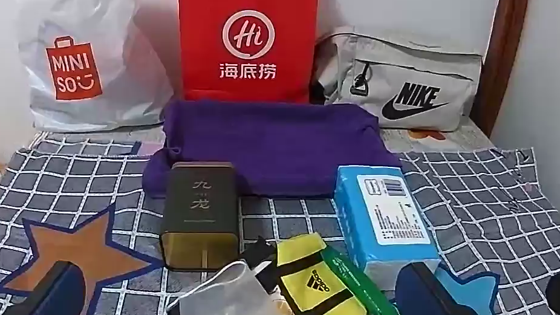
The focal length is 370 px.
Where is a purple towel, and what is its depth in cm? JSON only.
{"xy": [282, 149], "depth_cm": 58.6}
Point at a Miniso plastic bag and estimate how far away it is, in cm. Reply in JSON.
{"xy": [94, 72], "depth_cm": 51.9}
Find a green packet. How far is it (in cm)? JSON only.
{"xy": [356, 280], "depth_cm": 33.2}
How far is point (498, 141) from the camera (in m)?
0.778
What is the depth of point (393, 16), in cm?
69.5
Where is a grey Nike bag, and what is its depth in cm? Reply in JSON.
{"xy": [416, 84], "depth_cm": 62.2}
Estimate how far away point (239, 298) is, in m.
0.317
